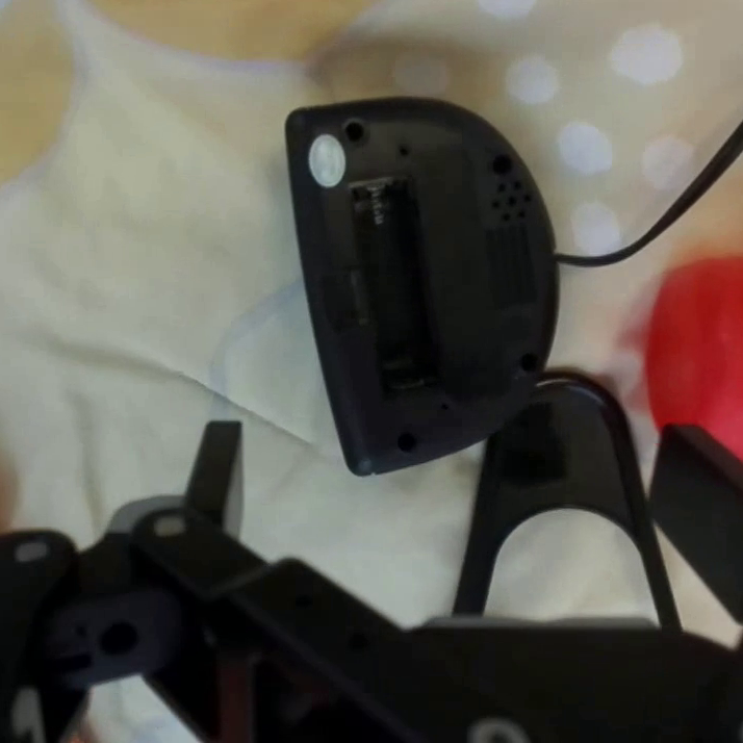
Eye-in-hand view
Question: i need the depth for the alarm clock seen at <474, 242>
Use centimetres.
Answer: 20.5 centimetres

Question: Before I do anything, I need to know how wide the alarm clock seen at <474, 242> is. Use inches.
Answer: 2.7 inches

